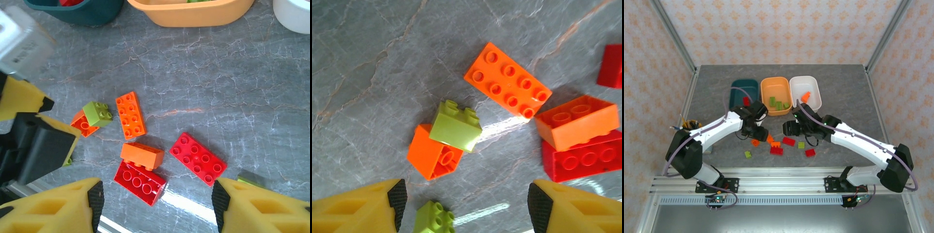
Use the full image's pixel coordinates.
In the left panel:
(1) sideways offset the orange brick located at (141, 154) vs gripper
Use a full sentence.
Solution: In the left-right direction, the orange brick located at (141, 154) is displaced from the claw by 1.9 cm left.
(2) Camera view: the red brick located at (139, 182) left or right of the gripper? Use a full sentence.
Solution: To grasp the red brick located at (139, 182), the jaws have to slide left.
(3) Along the approach vector, what's the offset from the TCP to the red brick located at (139, 182)? Use a full sentence.
Solution: The gripper's remaining advance to be level with the red brick located at (139, 182) is 11.5 cm.
(4) What is the depth gap between the gripper fingertips and the orange brick located at (141, 154), along the approach direction only? Use a full sentence.
Solution: Measured along the approach axis, the fingertips are short of the orange brick located at (141, 154) by 12.1 cm.
